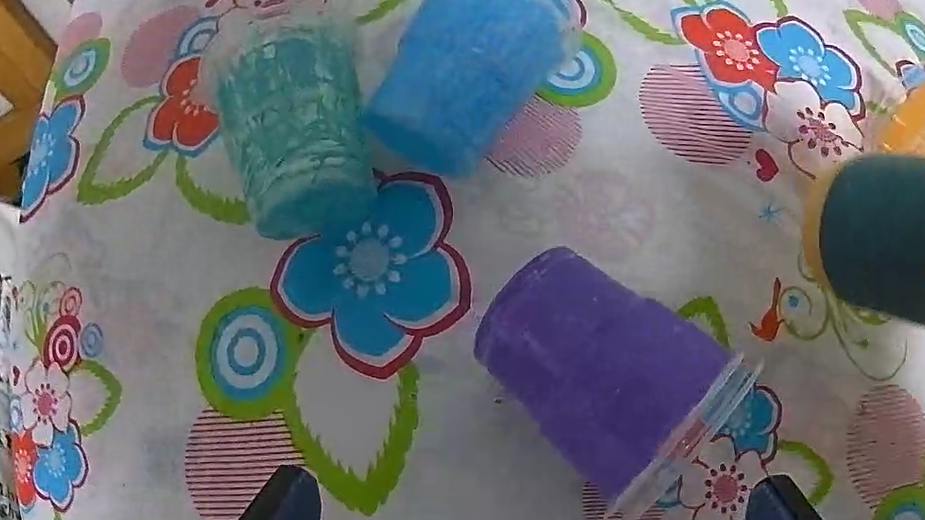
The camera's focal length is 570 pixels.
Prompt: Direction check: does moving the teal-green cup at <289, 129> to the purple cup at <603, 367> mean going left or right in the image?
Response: right

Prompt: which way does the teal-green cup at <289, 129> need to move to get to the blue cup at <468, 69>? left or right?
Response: right

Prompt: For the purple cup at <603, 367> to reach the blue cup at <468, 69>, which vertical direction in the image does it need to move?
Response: up

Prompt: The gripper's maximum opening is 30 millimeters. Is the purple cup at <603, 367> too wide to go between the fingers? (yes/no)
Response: Yes

